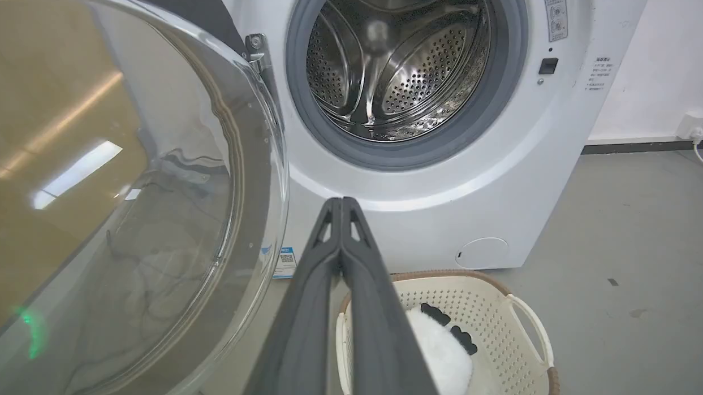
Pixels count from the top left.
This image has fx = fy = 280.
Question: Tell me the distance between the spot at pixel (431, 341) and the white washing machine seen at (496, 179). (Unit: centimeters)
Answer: I'd say 29.7 centimeters.

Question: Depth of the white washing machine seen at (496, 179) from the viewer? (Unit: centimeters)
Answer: Maybe 49.1 centimeters.

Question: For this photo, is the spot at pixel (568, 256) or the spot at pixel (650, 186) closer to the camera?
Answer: The spot at pixel (568, 256) is closest.

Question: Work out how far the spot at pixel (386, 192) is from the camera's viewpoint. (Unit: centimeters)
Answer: I'd estimate 52.7 centimeters.

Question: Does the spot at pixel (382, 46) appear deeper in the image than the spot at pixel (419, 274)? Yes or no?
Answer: Yes

